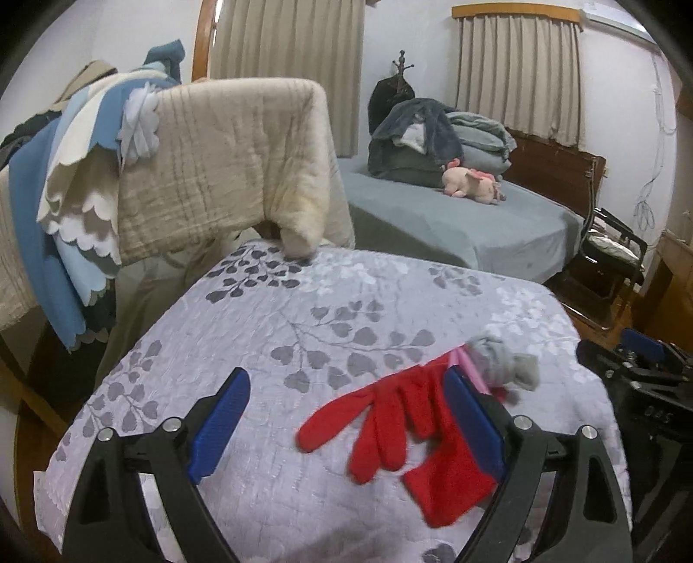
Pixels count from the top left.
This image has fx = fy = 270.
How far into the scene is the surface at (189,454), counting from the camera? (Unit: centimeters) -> 6.1cm
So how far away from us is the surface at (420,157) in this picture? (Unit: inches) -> 48.3in
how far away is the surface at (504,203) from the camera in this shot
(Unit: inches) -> 46.0in
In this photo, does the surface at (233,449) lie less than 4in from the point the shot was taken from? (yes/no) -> no
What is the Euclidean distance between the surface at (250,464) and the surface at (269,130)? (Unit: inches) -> 17.4in
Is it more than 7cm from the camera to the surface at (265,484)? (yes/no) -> yes
